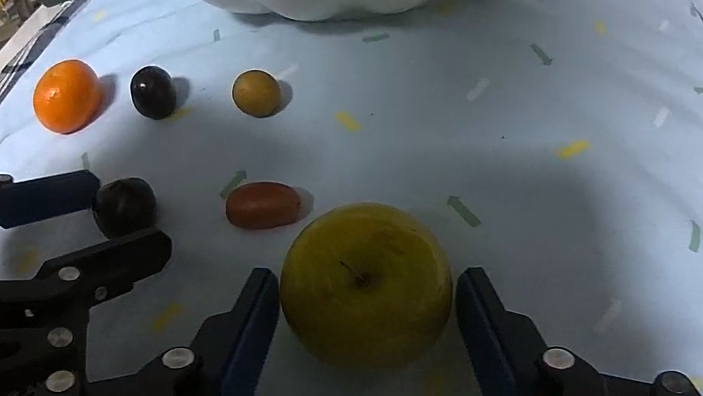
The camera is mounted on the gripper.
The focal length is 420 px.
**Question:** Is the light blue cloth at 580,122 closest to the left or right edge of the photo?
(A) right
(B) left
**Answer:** A

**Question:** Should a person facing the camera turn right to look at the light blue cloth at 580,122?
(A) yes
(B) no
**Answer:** B

